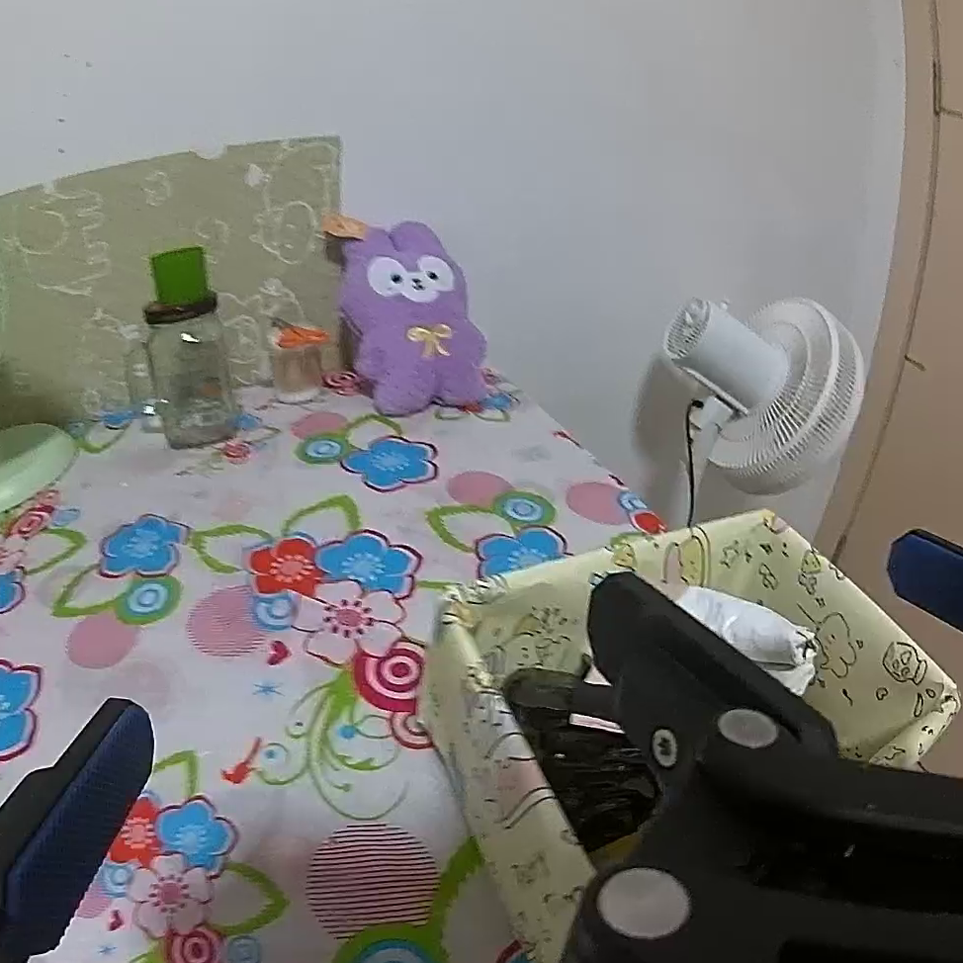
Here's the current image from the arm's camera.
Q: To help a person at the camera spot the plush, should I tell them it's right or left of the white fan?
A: left
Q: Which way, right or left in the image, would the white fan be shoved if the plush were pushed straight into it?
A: right
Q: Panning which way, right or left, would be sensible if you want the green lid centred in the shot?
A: left
